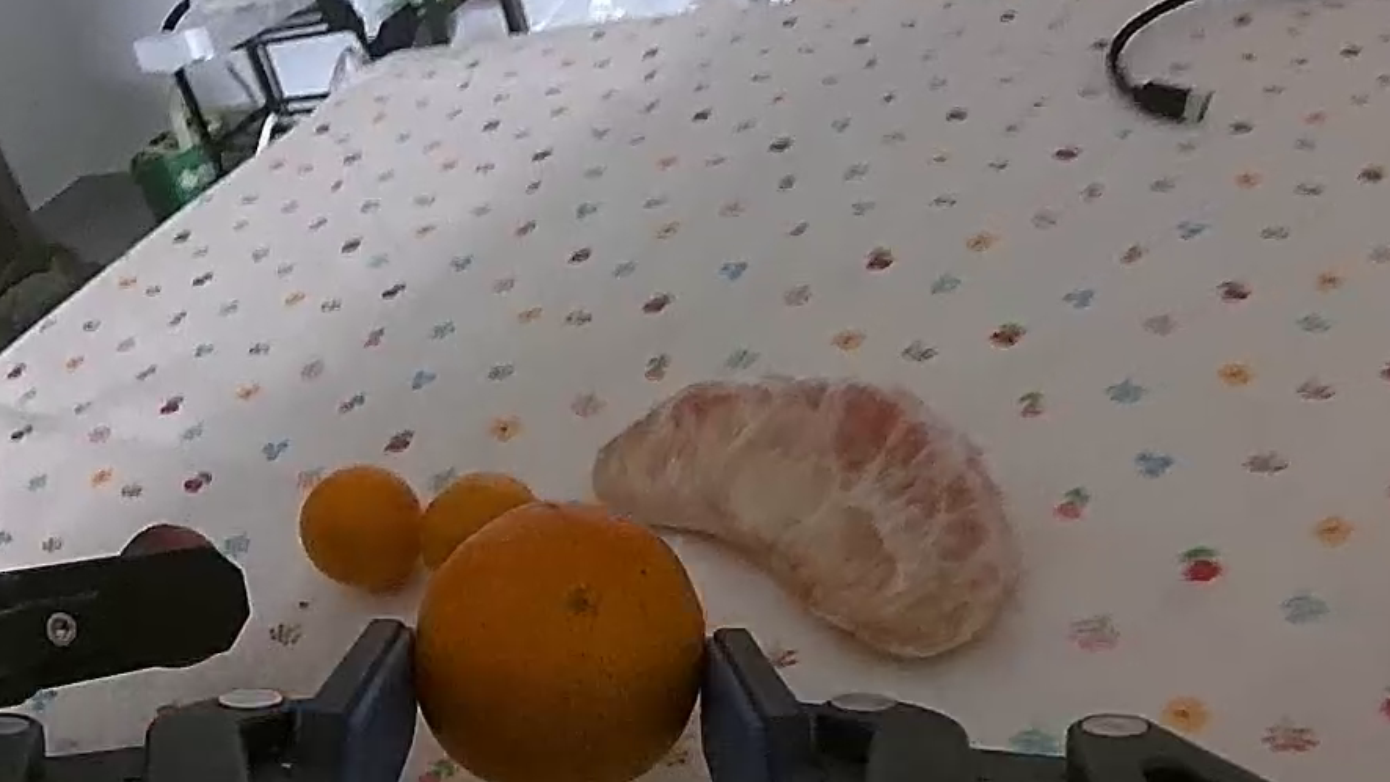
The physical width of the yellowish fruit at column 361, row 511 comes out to 0.025 meters.
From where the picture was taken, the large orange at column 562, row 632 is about 0.123 meters away.
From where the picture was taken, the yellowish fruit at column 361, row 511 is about 0.234 meters away.
